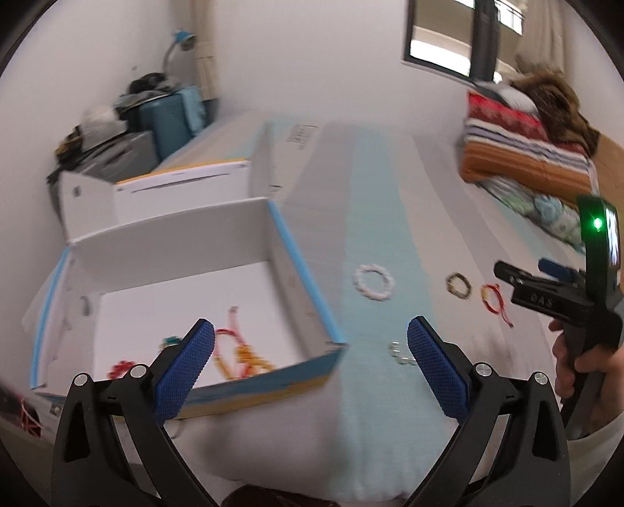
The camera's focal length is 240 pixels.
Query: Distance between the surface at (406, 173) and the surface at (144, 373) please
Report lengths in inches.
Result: 33.1 in
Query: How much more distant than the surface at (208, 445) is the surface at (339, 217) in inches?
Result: 12.7 in
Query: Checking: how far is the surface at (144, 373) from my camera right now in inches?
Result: 2.4 in
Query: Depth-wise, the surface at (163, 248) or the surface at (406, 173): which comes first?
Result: the surface at (163, 248)
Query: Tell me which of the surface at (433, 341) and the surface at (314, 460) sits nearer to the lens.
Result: the surface at (433, 341)
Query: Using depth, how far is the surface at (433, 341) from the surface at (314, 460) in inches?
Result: 8.2 in
